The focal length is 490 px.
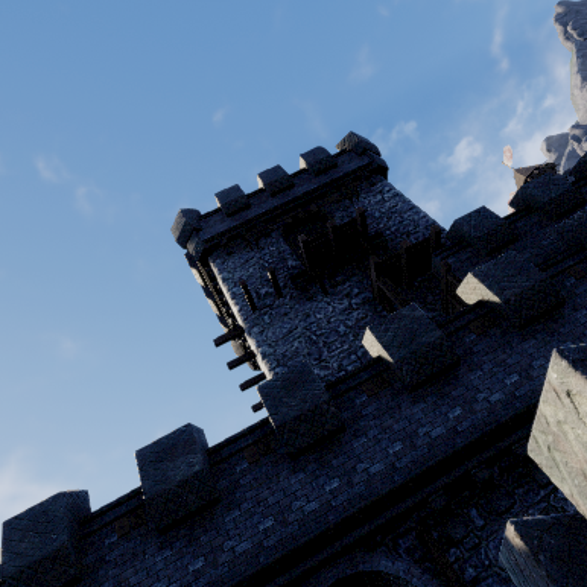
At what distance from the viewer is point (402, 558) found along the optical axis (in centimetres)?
928

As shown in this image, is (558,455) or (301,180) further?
(301,180)

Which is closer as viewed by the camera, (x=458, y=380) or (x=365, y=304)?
(x=458, y=380)

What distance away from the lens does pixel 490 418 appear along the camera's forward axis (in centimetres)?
1018

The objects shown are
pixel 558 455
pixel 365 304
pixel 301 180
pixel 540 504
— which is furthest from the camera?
pixel 301 180

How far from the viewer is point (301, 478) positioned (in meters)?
10.3

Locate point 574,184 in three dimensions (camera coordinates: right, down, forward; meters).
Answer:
(10.65, -4.15, 18.15)

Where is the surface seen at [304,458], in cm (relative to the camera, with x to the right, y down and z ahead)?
(25, 350, 1054)

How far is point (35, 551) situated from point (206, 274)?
1582 cm

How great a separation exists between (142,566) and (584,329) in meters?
10.7

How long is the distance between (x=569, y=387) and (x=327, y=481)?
8086 mm

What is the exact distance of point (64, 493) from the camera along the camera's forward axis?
10791 mm

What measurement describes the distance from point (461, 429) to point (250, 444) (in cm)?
454

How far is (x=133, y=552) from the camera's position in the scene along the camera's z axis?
10.1 metres

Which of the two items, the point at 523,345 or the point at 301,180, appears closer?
the point at 523,345

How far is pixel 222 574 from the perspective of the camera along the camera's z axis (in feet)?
30.9

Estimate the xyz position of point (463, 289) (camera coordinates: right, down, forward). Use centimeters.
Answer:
(453, -13, 1292)

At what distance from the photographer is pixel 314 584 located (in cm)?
931

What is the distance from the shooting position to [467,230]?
55.8 feet

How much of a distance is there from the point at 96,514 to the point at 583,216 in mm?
13881

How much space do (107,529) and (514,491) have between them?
8.36 metres

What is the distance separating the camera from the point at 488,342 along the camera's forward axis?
447 inches

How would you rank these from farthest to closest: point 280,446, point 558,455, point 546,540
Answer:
point 280,446
point 546,540
point 558,455
